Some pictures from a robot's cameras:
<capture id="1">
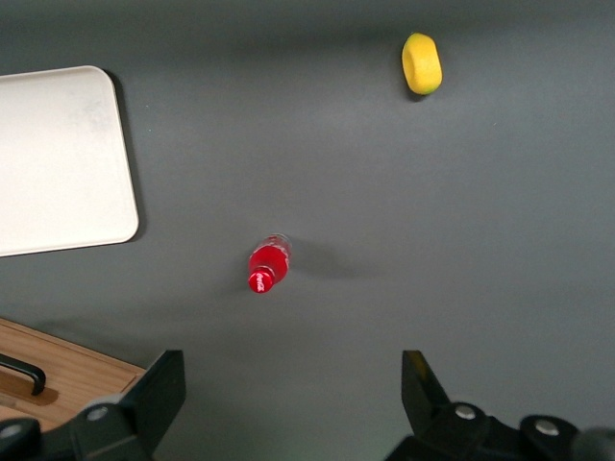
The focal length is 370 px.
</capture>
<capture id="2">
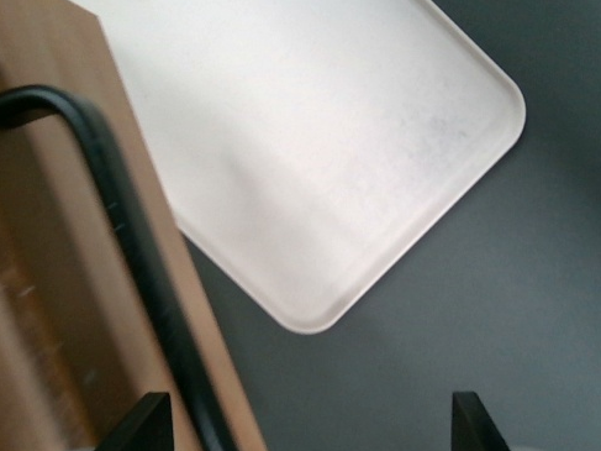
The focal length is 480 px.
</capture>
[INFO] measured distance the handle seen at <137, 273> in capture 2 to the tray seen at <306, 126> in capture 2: 10.2 inches.
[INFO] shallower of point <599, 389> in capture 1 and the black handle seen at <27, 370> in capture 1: The black handle seen at <27, 370> in capture 1.
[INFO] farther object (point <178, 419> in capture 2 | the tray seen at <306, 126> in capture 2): The tray seen at <306, 126> in capture 2.
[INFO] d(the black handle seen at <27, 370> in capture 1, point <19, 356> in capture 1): 3.1 inches.
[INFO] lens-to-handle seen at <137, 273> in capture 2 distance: 6.4 inches.
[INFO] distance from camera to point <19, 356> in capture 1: 21.6 inches.
